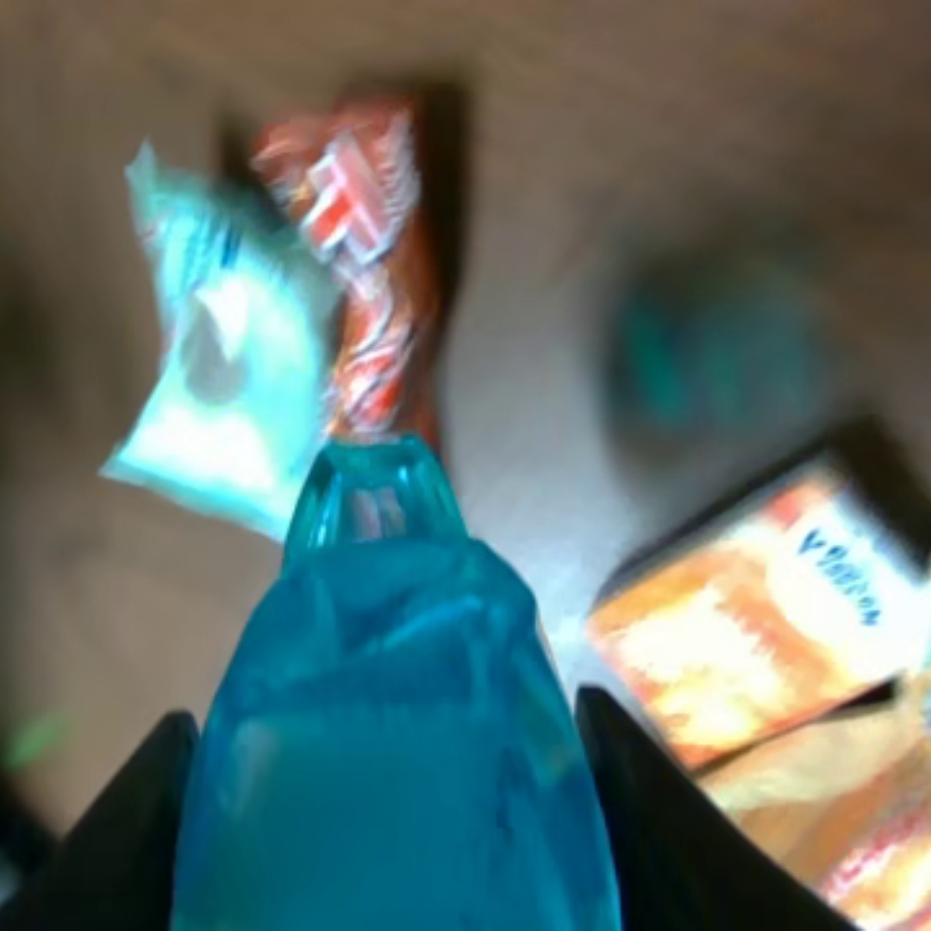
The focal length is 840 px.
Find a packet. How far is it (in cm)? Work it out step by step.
Position in the image: (226, 438)
Endpoints: (209, 510), (235, 195)
Size in the image = sqrt((235 - 209)**2 + (510 - 195)**2) = 316 px
Physical size ~ 10.9 cm
Distance from the camera = focal length * physical size / size in the image = 840 * 10.9 / 316 = 29.0 cm
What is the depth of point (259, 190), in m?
0.295
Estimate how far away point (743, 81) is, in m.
0.213
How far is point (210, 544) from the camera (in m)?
0.341
